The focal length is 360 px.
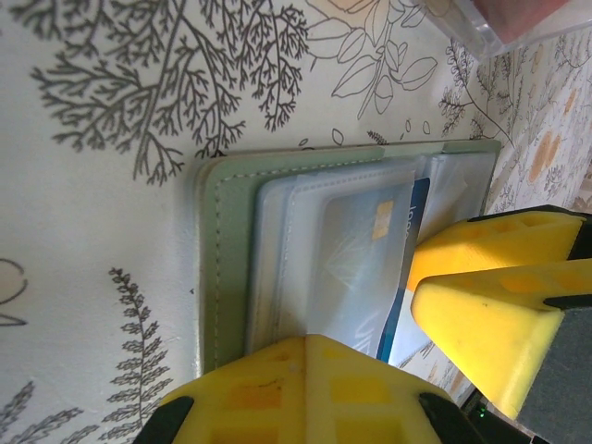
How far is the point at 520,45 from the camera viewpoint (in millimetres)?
122

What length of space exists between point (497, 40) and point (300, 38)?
0.083 meters

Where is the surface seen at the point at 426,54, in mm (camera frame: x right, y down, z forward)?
(38, -50, 107)

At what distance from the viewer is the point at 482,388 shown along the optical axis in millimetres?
103

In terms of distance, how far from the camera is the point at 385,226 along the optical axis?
108 mm

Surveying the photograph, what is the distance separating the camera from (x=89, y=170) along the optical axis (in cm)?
5.2

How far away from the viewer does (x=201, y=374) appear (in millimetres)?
82

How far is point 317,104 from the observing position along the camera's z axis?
0.081 meters

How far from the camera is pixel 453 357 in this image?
0.110 m

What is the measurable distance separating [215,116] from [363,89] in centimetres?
4.4

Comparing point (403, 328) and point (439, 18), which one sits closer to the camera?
point (439, 18)

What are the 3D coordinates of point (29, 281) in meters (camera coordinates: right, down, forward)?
(-0.039, 0.008, 0.051)

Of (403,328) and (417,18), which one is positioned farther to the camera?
(403,328)

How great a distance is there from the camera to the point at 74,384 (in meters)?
0.061

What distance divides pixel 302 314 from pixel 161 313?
0.036 metres

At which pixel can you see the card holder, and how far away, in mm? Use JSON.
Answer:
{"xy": [227, 268], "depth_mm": 74}

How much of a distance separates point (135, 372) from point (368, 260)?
0.067 meters

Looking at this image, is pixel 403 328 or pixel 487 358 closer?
pixel 487 358
